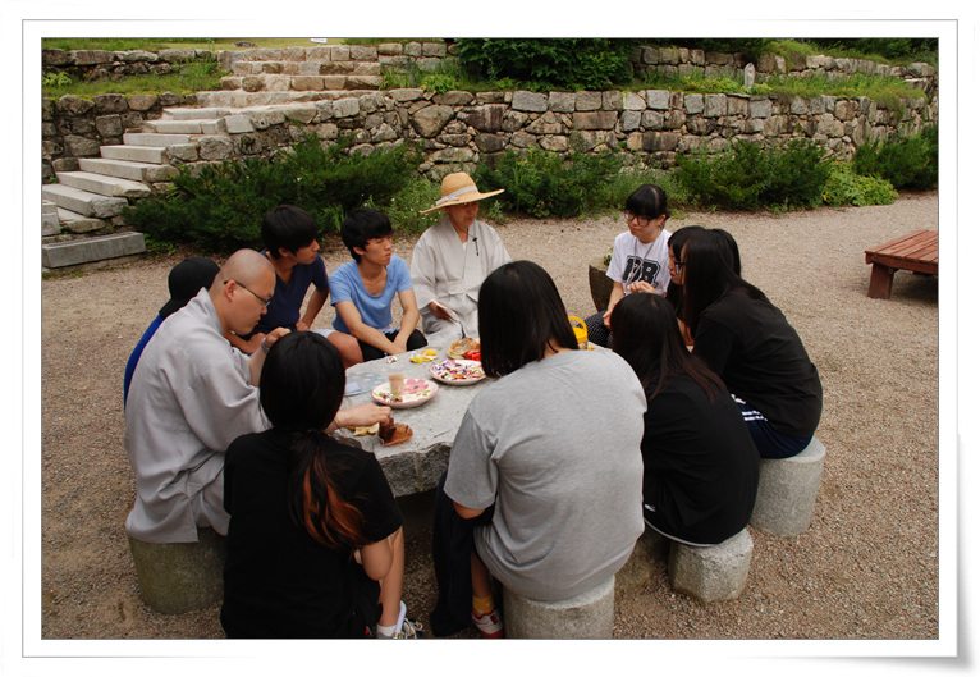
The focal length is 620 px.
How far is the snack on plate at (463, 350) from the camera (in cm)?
358.8
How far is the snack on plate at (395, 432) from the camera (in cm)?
264.5
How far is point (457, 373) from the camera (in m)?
3.231
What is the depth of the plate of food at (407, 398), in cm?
299.9
